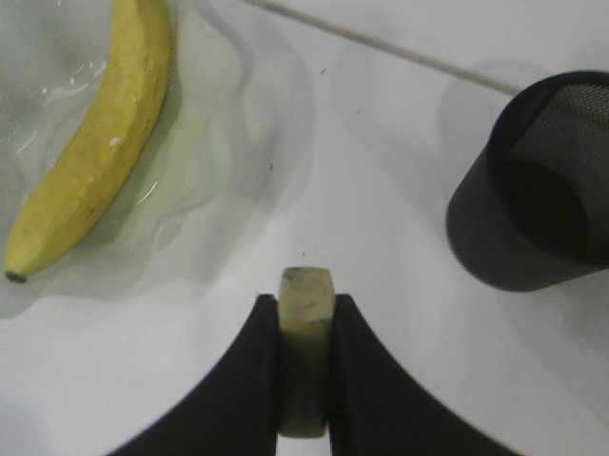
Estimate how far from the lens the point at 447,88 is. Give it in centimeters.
approx. 31.4 cm
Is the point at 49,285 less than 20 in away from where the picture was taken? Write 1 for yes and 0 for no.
1
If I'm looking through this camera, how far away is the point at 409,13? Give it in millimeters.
approx. 333 mm
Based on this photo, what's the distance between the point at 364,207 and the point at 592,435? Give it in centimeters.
approx. 17.6 cm
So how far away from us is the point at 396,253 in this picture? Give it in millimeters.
approx. 291 mm
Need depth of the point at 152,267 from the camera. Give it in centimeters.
approx. 30.9 cm
